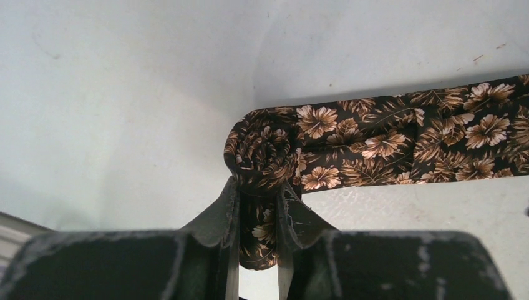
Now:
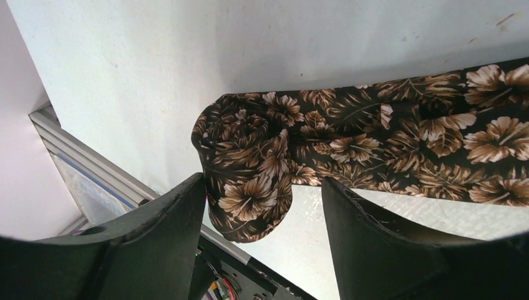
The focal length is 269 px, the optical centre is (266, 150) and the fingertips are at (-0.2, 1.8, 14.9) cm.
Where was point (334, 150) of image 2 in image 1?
[367, 147]
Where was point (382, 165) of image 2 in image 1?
[403, 158]
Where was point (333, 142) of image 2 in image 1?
[368, 139]
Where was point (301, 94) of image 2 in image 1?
[340, 104]
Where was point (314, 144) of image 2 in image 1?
[348, 146]
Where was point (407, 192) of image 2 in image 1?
[415, 181]
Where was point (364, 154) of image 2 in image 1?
[390, 149]
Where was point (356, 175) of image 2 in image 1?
[377, 170]
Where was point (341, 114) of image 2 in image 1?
[375, 118]
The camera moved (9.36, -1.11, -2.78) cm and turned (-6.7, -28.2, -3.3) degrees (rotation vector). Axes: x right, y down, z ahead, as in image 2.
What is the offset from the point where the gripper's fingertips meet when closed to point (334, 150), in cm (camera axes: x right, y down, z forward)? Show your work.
In image 1: (367, 147)
Lens distortion: small
Corrected for the turn = (367, 147) rotated by (6.7, 28.2, 3.3) degrees = (576, 120)
Parallax in x = 576 − 334 = 242 px
Pixels from centre = 576 − 266 = 310 px
Depth = (focal length × move right − pixels from centre × move ahead) / parallax = (269 × 9.36 − 310 × (-2.78)) / 242 = (2517.84 − (-861.8)) / 242 = 3379.64 / 242 = 14.0 cm
Right of the camera = (x − centre x) × depth / focal length = (334 − 266) × 14.0 / 269 = 3.5 cm
Down from the camera = (y − centre y) × depth / focal length = (150 − 150) × 14.0 / 269 = 0.0 cm
From the fingertips = (right, down, depth) − fingertips = (3.5, 0.0, 14.0) − (-0.2, 1.8, 14.9) = (3.7, -1.8, -0.9) cm
If I closed now, would that point be between the fingertips? no
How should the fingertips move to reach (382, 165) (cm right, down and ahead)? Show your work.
In image 1: (403, 158)
Lens distortion: small
Corrected for the turn = (403, 158) rotated by (6.7, 28.2, 3.3) degrees = (653, 139)
Parallax in x = 653 − 382 = 271 px
Pixels from centre = 653 − 266 = 387 px
Depth = (focal length × move right − pixels from centre × move ahead) / parallax = (269 × 9.36 − 387 × (-2.78)) / 271 = (2517.84 − (-1075.86)) / 271 = 3593.7 / 271 = 13.3 cm
Right of the camera = (x − centre x) × depth / focal length = (382 − 266) × 13.3 / 269 = 5.7 cm
Down from the camera = (y − centre y) × depth / focal length = (165 − 150) × 13.3 / 269 = 0.7 cm
From the fingertips = (right, down, depth) − fingertips = (5.7, 0.7, 13.3) − (-0.2, 1.8, 14.9) = (5.9, -1.1, -1.6) cm
If I closed now, would that point be between the fingertips? no
